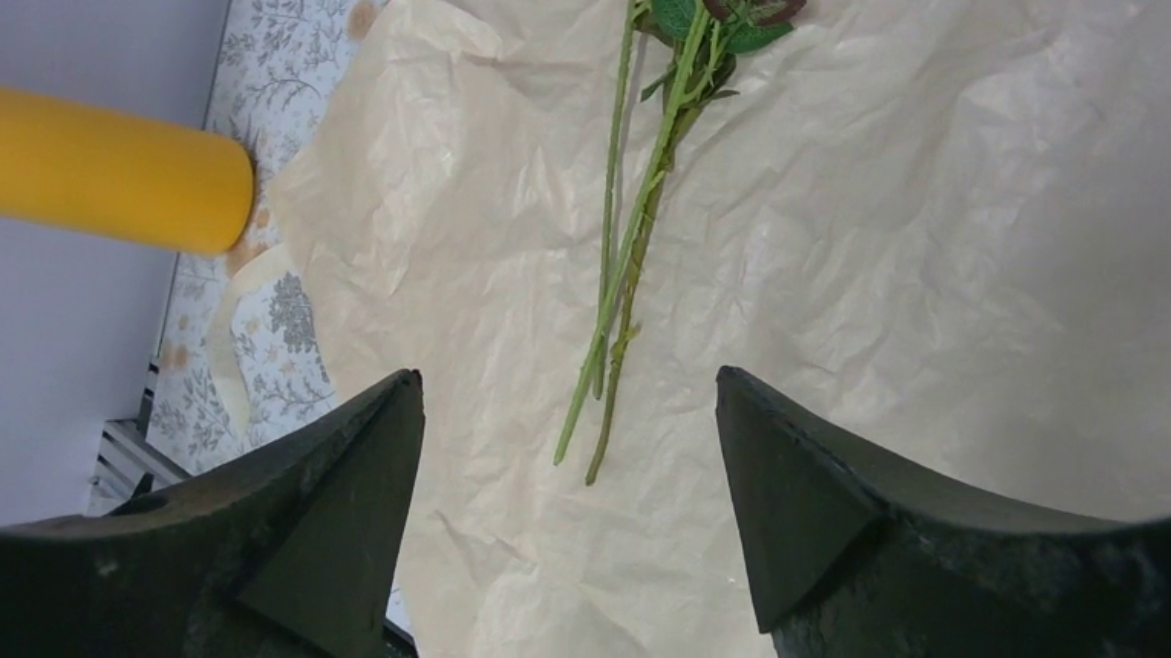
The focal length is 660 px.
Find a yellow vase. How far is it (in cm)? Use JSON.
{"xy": [54, 161], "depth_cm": 51.8}
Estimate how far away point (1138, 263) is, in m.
0.26
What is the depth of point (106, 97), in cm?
70.2
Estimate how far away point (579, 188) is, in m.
0.42
